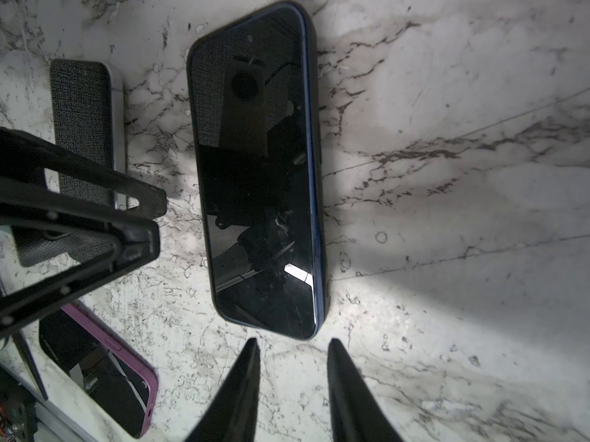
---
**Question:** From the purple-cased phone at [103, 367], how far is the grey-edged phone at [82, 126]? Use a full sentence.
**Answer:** The distance separating the purple-cased phone at [103, 367] and the grey-edged phone at [82, 126] is roughly 18.9 cm.

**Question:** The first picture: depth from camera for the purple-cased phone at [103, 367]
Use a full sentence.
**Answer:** The camera is separated from the purple-cased phone at [103, 367] by 21.8 cm.

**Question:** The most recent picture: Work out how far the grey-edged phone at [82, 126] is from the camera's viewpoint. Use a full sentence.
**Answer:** Measured from the camera, the grey-edged phone at [82, 126] is 17.3 cm away.

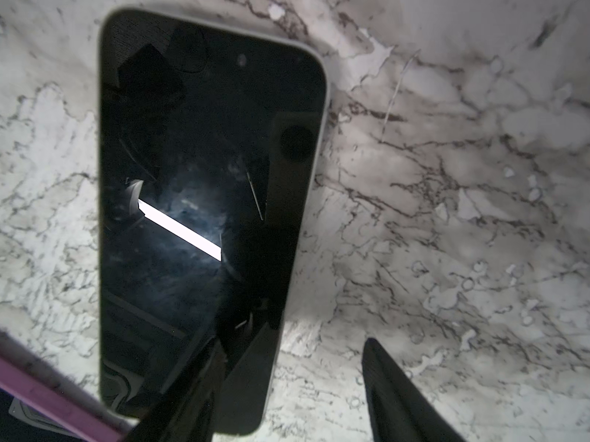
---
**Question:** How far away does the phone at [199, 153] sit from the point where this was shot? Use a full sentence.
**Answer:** From where the picture was taken, the phone at [199, 153] is about 8.1 cm away.

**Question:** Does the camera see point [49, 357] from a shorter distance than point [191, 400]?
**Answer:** no

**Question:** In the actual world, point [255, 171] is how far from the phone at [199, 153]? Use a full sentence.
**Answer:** The direct distance between point [255, 171] and the phone at [199, 153] works out to 1.9 cm.

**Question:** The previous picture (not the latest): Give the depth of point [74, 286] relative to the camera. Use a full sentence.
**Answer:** The distance between the lens and point [74, 286] is 9.0 cm.

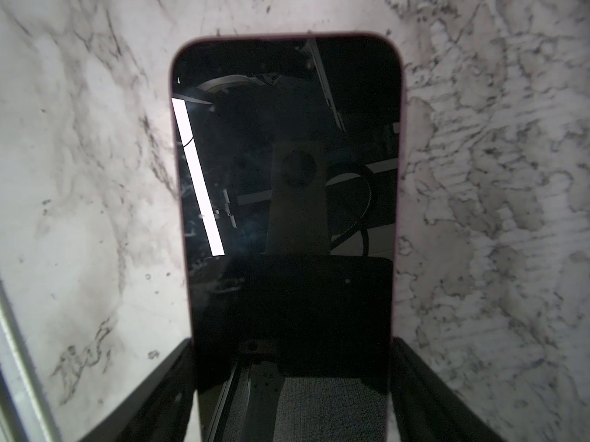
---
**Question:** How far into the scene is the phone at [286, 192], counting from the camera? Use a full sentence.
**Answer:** The phone at [286, 192] is at a depth of 8.9 cm.

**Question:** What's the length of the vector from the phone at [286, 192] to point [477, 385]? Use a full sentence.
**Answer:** The distance of the phone at [286, 192] from point [477, 385] is about 10.4 cm.

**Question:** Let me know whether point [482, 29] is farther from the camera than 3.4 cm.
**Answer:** yes

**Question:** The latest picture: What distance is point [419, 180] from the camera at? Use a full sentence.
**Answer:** The image puts point [419, 180] at a depth of 8.8 cm.

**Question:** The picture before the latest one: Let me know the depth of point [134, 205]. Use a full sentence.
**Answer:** The z-distance from the camera to point [134, 205] is 8.6 cm.

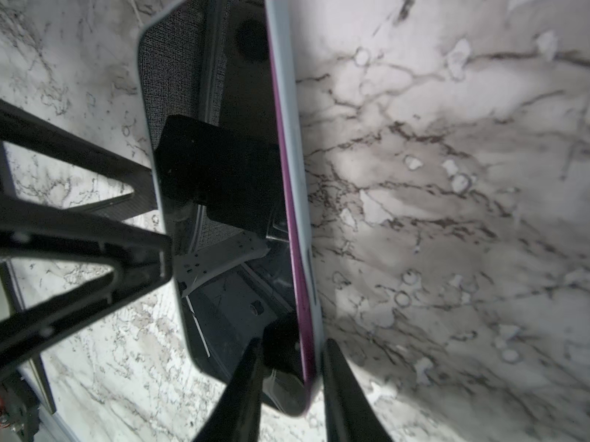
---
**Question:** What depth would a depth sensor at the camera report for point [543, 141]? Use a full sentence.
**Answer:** Point [543, 141] has a depth from the camera of 6.4 cm.

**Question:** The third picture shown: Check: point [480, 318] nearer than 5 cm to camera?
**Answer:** no

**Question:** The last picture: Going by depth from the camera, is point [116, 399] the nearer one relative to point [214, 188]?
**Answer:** no

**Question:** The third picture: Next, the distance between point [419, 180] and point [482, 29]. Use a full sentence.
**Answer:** As the crow flies, point [419, 180] to point [482, 29] is 4.9 cm.

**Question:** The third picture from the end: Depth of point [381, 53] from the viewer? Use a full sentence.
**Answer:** Point [381, 53] sits 8.2 cm from the camera.

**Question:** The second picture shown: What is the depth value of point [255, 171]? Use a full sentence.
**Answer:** The estimated depth of point [255, 171] from the camera is 8.3 cm.

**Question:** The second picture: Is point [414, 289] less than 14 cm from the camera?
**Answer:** yes

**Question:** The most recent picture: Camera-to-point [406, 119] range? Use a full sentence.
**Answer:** From where the picture was taken, point [406, 119] is about 7.6 cm away.

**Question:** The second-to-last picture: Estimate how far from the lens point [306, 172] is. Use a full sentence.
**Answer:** The image puts point [306, 172] at a depth of 8.7 cm.

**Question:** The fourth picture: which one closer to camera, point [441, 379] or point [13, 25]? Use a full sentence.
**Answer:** Of point [441, 379] and point [13, 25], nearest the camera position is point [441, 379].

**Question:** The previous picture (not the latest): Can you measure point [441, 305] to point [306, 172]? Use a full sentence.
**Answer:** Measured point to point, point [441, 305] and point [306, 172] are 7.0 cm apart.

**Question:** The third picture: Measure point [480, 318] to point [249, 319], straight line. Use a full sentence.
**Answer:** The real-world distance between point [480, 318] and point [249, 319] is approximately 8.8 cm.

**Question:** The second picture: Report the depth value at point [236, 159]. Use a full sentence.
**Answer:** Seen from the camera, point [236, 159] lies at a depth of 8.1 cm.

